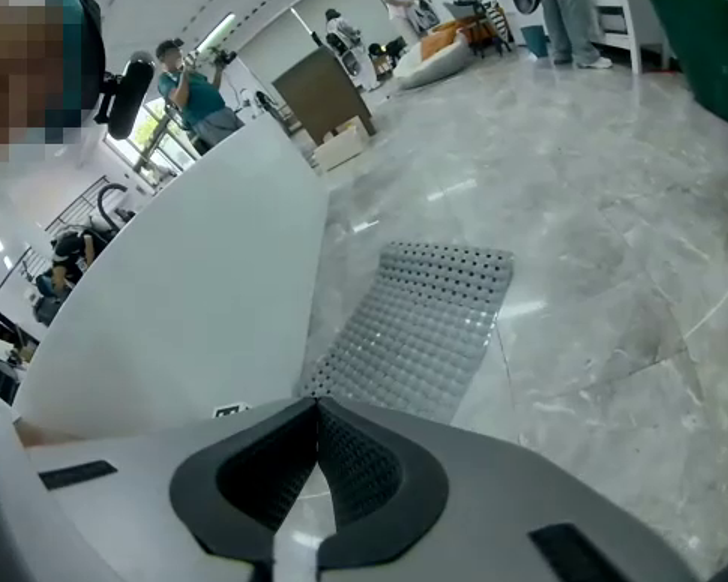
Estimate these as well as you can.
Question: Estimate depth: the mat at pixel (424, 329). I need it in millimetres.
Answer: 542

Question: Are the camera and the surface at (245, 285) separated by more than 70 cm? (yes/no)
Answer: No.

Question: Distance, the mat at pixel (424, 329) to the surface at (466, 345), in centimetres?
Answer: 10.5

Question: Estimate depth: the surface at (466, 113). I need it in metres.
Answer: 1.099

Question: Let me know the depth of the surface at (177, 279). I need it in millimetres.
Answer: 355

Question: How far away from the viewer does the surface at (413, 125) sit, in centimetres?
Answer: 131.9

